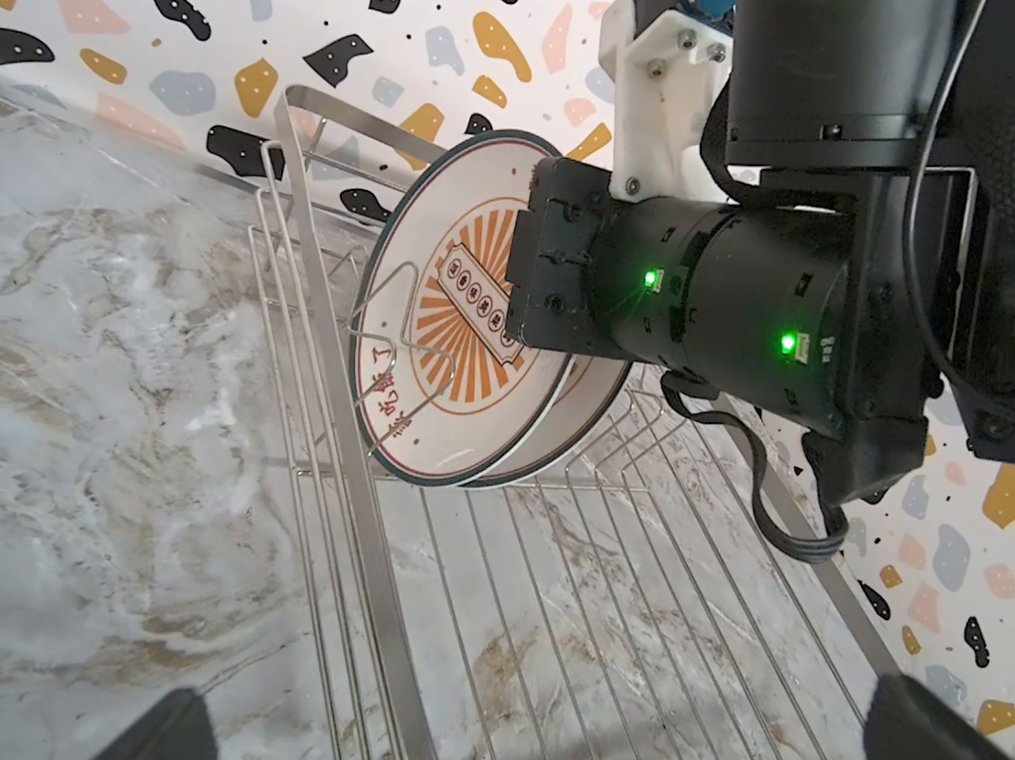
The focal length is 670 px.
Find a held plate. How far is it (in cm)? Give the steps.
Location: (451, 356)
Edge pixels: (445, 153), (464, 481)
Span in pixels = sqrt((464 - 445)^2 + (481 - 153)^2) = 329 px
Real span ≈ 17.2 cm
Distance from the camera = focal length * real span / span in pixels = 670 * 17.2 / 329 = 35.0 cm
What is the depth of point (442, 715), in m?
0.306
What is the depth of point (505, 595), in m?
0.375
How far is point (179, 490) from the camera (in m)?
0.298
